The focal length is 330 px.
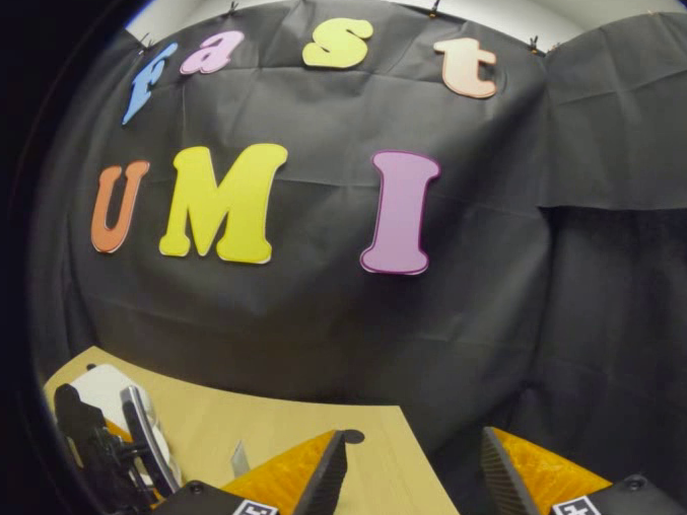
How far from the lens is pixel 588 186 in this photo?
67.5cm

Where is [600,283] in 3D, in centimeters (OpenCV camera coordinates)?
(65.7, 6.0, 63.0)

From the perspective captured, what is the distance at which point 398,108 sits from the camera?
0.80 m

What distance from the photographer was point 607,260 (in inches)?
24.46

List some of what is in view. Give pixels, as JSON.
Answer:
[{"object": "suitcase", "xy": [104, 388]}]

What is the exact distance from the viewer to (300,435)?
55.8 centimetres

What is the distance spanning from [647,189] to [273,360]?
1.05 m

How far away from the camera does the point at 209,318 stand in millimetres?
741

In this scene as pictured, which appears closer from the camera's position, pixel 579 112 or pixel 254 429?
pixel 254 429

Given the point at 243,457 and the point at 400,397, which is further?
the point at 400,397

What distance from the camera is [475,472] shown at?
0.77 m

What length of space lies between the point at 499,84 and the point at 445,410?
1.19m

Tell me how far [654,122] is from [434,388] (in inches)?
41.13

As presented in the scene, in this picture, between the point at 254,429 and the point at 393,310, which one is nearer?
the point at 254,429

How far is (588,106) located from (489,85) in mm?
331

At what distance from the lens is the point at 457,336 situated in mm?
769

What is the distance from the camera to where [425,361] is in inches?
29.83

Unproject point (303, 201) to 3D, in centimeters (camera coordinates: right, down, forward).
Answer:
(-9.8, -15.2, 75.4)
